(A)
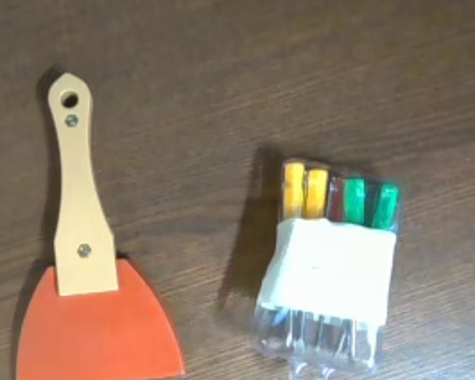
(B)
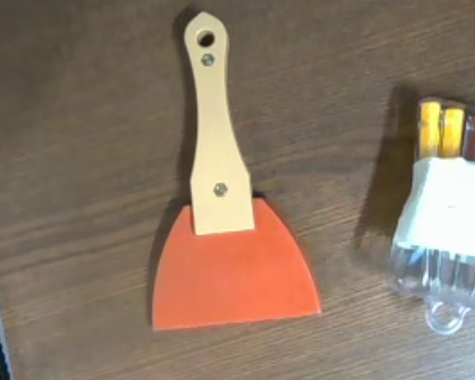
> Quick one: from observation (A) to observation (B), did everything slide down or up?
up
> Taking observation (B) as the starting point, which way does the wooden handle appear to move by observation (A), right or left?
left
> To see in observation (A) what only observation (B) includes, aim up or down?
down
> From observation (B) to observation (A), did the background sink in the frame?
yes
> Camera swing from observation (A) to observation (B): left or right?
left
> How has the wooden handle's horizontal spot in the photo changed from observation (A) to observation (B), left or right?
right
